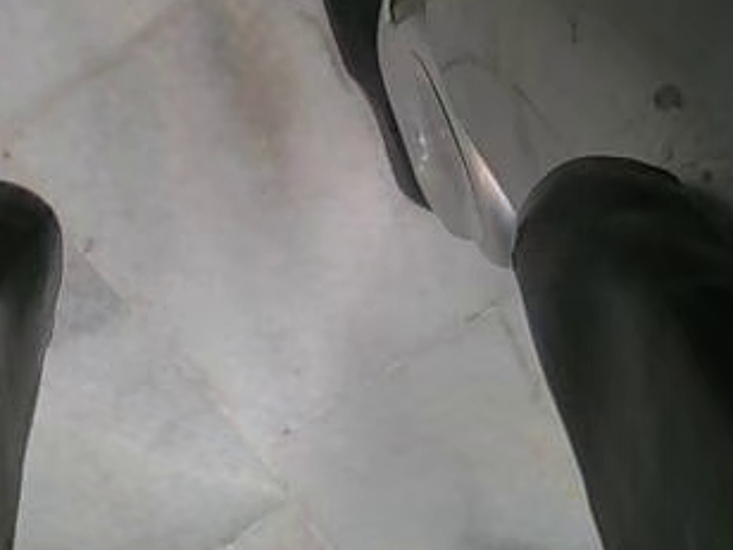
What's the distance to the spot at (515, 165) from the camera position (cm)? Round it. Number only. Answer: 18
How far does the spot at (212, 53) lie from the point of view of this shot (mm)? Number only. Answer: 570
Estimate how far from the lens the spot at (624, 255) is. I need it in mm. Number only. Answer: 84
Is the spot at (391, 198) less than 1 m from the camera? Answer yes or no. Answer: Yes.
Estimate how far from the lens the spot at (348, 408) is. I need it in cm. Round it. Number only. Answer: 66
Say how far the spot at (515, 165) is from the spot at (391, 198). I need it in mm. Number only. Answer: 438
